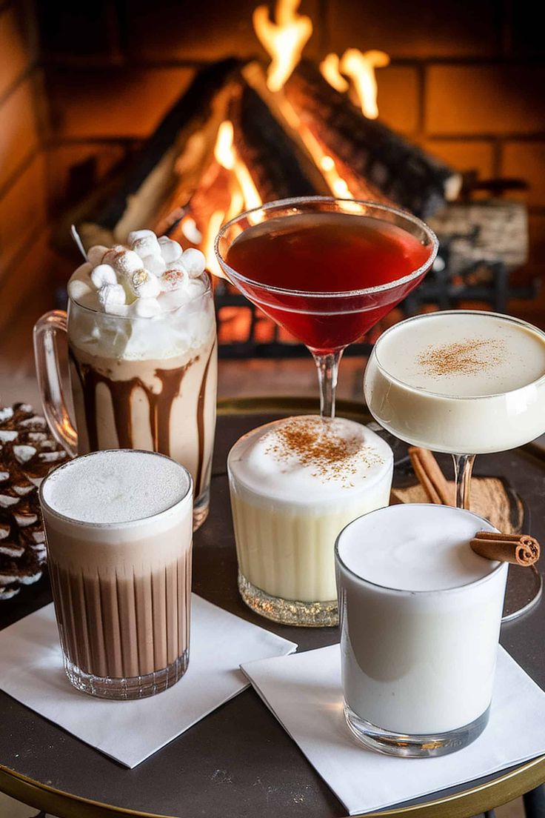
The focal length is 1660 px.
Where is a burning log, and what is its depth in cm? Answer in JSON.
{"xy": [167, 160], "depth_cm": 153.7}
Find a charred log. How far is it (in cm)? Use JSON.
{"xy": [369, 146], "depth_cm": 154.2}
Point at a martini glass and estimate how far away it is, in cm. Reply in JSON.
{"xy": [325, 270], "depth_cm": 90.4}
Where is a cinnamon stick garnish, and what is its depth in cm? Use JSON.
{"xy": [431, 476], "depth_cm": 93.1}
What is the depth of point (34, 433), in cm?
92.2
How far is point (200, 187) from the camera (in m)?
1.560
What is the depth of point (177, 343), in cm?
87.1
